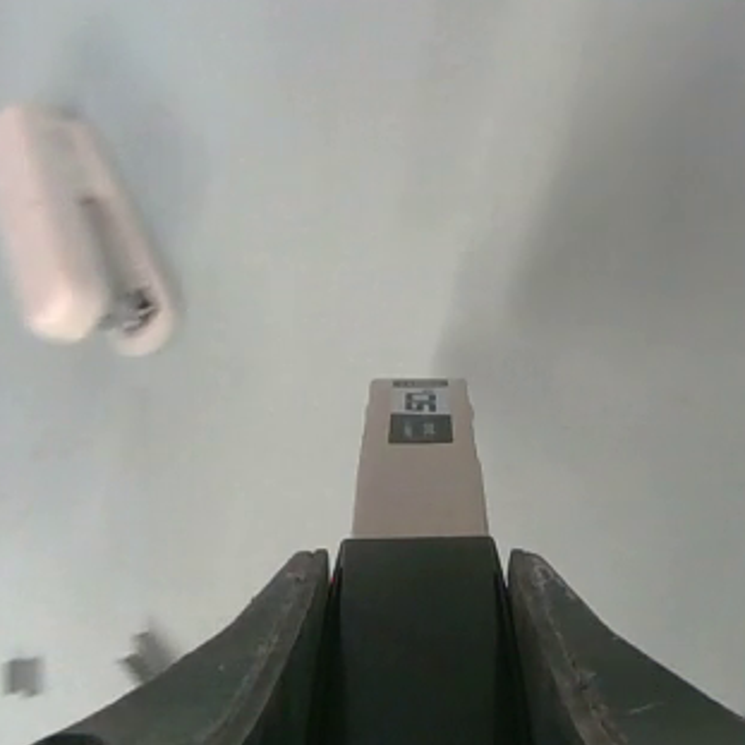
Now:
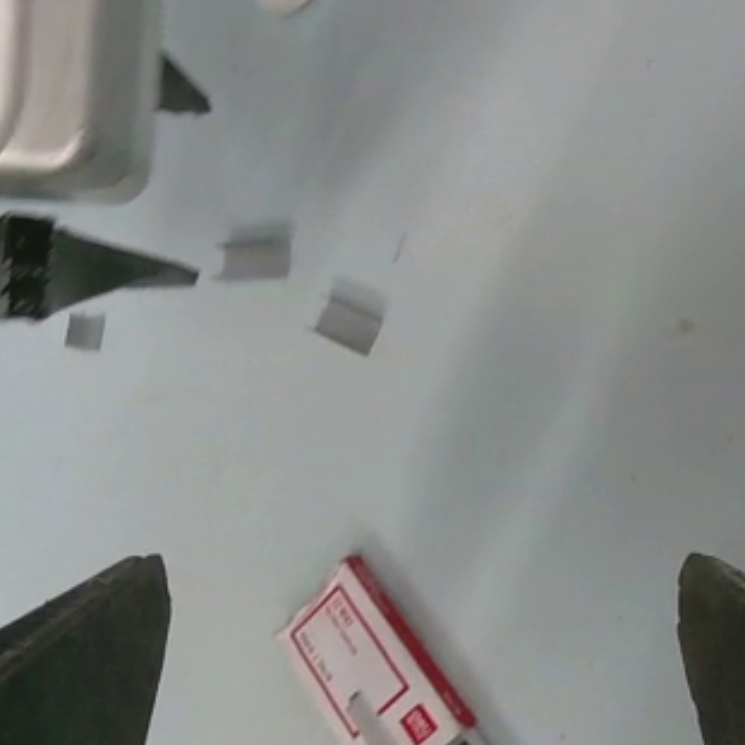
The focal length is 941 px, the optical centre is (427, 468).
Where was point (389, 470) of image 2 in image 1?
out of view
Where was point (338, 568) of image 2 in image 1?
out of view
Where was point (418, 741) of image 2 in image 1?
out of view
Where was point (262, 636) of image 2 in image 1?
out of view
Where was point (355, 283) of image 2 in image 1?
hidden
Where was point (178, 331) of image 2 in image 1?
[109, 677]
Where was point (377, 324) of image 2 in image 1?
hidden
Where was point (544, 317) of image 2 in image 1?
hidden
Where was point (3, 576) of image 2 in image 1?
out of view
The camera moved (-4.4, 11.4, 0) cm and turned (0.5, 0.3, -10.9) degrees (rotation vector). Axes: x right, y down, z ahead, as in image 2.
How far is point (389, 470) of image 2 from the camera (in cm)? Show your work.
In image 1: out of view, so can't triangulate
Depth by eye ≈ 31.3 cm
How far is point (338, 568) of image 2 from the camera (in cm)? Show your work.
In image 1: out of view, so can't triangulate
Depth by eye ≈ 31.0 cm
